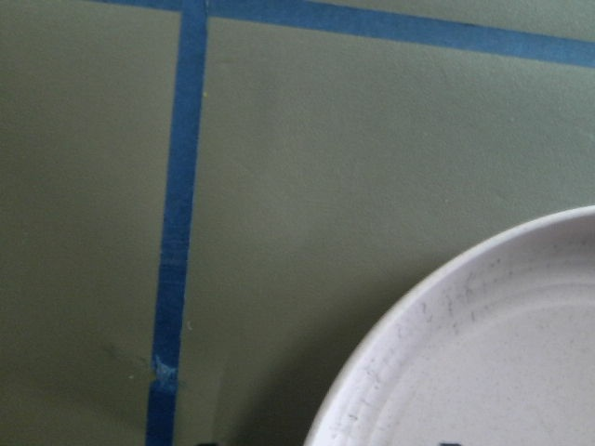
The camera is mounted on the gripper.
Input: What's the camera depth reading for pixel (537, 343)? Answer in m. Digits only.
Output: 0.162
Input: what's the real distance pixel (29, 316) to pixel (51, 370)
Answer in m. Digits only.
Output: 0.021
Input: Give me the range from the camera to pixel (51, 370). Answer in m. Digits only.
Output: 0.154
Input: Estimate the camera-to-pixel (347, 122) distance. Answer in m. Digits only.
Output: 0.159
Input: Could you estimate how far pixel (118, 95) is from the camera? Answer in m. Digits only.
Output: 0.151
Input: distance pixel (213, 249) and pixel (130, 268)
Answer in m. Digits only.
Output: 0.030
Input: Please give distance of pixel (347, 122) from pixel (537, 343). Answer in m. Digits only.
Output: 0.109
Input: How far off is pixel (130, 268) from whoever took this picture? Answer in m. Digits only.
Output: 0.155
